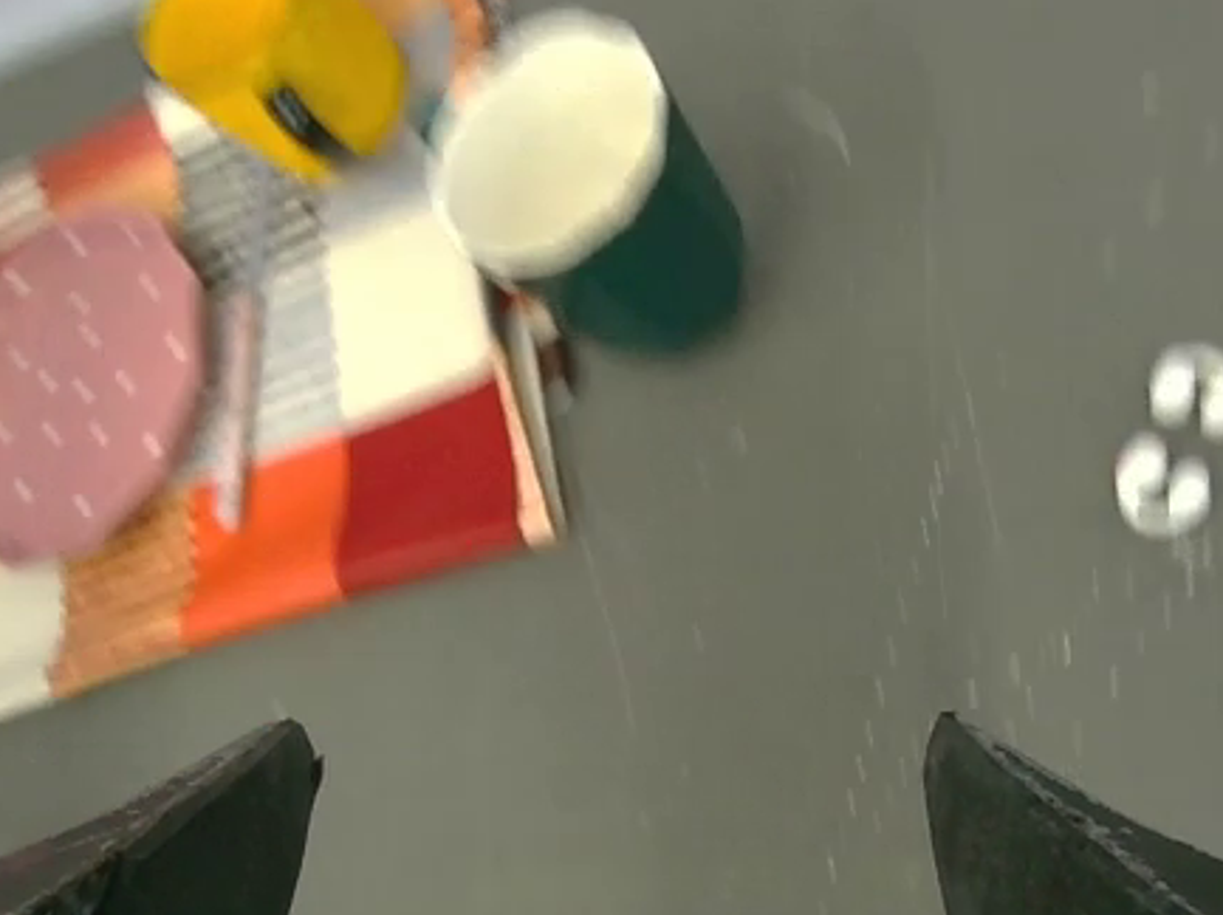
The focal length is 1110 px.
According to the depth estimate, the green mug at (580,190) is 367 mm from the camera.
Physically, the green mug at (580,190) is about 117 mm in length.
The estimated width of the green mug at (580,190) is 80 mm.
